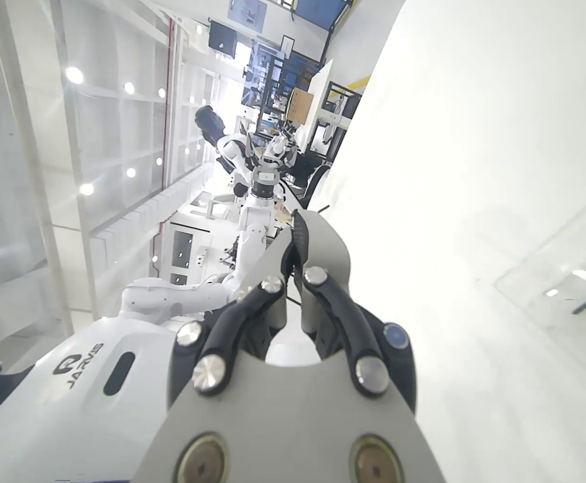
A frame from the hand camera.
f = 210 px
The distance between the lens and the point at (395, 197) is 33.6 centimetres.
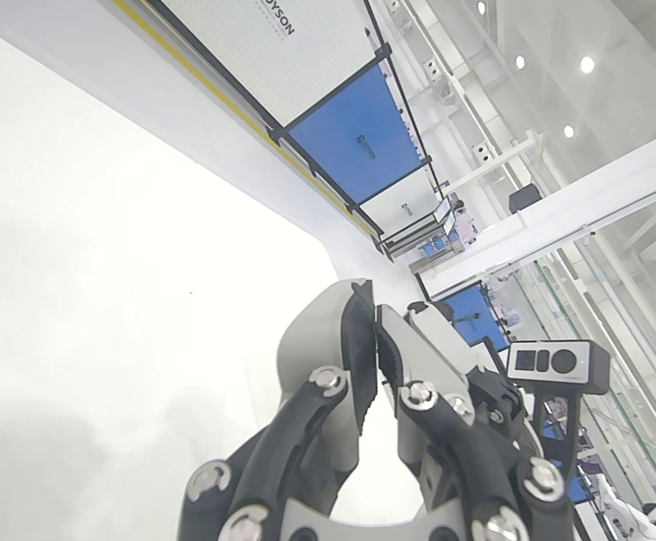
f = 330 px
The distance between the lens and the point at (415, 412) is 7.9 centimetres.
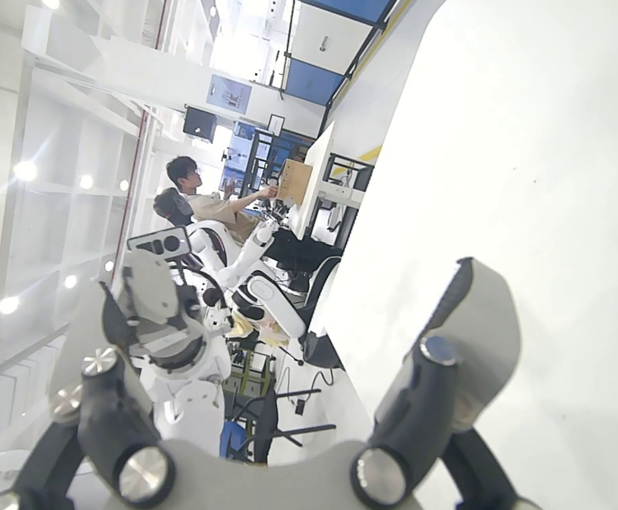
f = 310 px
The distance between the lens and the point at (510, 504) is 6.9 centimetres.
